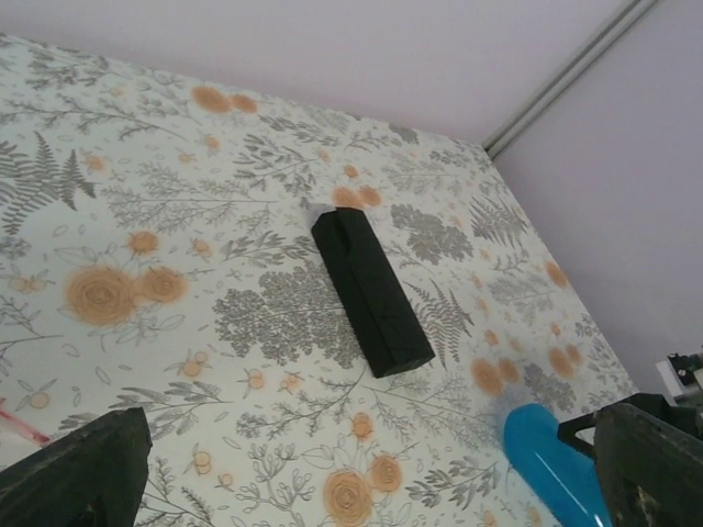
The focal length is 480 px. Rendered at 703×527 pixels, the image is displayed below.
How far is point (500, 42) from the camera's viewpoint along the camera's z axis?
64.5 cm

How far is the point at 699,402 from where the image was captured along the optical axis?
1.269 ft

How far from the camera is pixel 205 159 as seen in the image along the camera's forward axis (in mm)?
450

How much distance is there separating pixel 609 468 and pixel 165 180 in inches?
15.69

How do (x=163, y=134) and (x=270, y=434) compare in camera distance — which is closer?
(x=270, y=434)

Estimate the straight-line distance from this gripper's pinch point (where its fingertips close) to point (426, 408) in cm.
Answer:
34.6

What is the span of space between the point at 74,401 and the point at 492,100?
27.49 inches

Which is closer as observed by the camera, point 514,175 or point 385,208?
point 385,208

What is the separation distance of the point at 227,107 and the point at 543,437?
45.6 centimetres

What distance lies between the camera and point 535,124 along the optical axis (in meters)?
0.809

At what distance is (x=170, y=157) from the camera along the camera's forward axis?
429mm

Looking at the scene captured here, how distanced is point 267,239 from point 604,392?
469 millimetres

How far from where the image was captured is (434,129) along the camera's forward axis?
762mm

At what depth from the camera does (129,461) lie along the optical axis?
9.0cm

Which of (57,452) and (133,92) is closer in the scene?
(57,452)

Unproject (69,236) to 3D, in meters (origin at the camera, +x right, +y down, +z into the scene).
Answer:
(-0.198, -0.019, 0.336)

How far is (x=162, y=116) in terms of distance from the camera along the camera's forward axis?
0.451m

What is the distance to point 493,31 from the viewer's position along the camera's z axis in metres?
0.624

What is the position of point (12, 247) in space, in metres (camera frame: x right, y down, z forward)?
(-0.221, -0.010, 0.310)

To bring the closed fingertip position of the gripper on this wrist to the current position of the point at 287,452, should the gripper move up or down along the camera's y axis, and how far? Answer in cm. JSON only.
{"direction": "down", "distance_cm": 9.8}

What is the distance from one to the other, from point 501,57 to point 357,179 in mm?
306

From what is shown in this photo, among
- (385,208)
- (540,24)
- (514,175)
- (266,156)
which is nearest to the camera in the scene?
(266,156)

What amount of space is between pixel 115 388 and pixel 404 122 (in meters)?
0.561

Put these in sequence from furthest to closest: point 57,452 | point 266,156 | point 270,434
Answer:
point 266,156 > point 270,434 > point 57,452

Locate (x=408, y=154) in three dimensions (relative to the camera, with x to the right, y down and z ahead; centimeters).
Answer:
(8.0, -15.4, 67.0)

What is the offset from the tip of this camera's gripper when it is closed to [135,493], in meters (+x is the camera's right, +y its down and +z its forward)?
(-0.046, 0.011, -0.002)

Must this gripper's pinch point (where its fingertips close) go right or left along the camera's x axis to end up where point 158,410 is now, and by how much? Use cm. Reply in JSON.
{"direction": "left", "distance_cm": 12.6}
